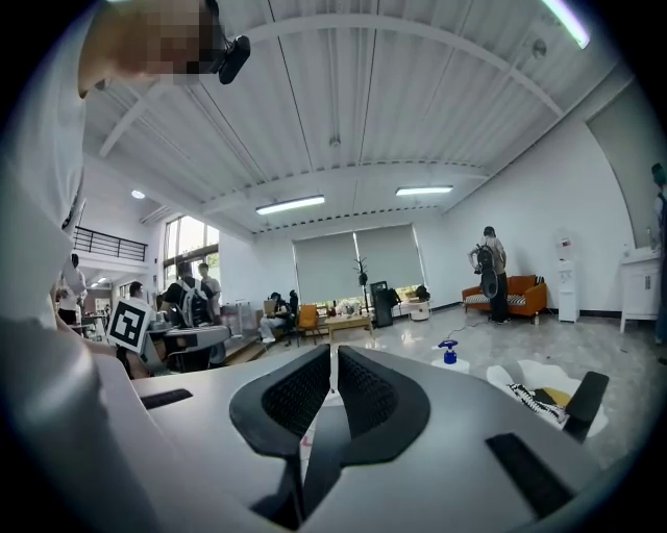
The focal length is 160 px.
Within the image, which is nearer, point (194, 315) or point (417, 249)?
point (194, 315)

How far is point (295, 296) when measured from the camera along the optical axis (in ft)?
13.066

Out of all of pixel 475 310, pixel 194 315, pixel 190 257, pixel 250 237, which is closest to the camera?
pixel 194 315

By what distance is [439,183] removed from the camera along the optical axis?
278.4 cm

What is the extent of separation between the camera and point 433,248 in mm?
3999

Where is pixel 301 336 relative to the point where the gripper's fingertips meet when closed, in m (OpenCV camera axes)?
(-0.787, 1.599, 3.496)

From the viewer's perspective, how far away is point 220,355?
4.657 ft

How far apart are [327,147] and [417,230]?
11.185 ft

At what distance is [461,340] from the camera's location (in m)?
1.808

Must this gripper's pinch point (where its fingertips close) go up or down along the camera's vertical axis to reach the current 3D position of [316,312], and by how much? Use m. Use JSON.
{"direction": "down", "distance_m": 0.902}

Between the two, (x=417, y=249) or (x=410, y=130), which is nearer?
(x=410, y=130)

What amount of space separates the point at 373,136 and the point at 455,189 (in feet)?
9.442

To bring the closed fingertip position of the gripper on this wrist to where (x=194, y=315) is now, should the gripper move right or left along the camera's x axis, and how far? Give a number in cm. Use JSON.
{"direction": "left", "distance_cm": 151.7}

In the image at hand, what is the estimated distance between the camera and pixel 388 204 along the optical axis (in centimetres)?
371.1

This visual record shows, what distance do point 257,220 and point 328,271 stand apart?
221.4 cm

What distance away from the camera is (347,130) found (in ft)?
5.009

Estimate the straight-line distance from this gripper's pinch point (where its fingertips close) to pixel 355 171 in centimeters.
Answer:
264.5

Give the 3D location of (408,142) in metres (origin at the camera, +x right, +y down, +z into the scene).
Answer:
(1.019, -1.760, 1.722)

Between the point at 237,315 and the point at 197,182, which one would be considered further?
the point at 237,315

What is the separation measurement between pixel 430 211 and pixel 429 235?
77.3 centimetres

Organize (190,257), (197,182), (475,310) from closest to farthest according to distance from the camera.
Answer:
1. (197,182)
2. (475,310)
3. (190,257)

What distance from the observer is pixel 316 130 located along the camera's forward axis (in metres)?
1.478

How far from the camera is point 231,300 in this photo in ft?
13.261

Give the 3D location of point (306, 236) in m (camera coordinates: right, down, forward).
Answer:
(-0.756, -0.875, 4.231)

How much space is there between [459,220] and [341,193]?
3.217 metres

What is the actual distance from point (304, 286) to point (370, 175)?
307.8cm

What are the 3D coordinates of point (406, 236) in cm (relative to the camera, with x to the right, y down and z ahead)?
(206.5, -91.1, 421.8)
